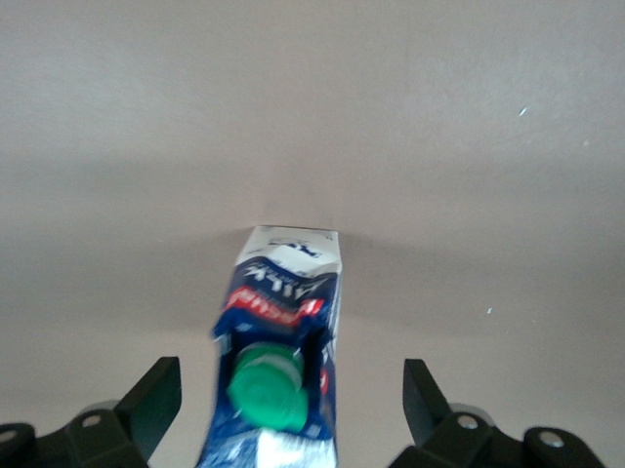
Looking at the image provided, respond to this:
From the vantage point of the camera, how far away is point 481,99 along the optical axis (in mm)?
311

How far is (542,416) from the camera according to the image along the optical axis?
1.299 feet

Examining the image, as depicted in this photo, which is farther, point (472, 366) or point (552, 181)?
point (472, 366)

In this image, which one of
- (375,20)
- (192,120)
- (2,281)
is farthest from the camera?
(2,281)

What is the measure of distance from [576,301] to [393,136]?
9.41 inches

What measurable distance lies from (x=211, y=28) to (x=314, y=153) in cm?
12.8

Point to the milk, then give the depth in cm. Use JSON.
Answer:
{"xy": [280, 351], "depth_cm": 16.4}

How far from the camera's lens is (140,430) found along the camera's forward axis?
11.7 centimetres

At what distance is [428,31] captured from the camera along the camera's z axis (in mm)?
298

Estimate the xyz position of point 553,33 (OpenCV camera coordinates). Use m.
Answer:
(0.188, -0.162, 0.297)

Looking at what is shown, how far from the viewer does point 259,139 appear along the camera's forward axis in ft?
1.057

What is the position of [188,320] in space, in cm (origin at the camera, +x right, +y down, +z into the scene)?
(-12.4, 8.1, 37.0)

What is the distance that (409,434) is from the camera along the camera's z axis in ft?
1.325

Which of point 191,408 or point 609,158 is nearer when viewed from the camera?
point 609,158

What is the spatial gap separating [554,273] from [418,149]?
6.95 inches

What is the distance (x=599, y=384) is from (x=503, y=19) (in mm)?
364

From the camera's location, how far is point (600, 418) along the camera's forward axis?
39.6 cm

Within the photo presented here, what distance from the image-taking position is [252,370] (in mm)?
156
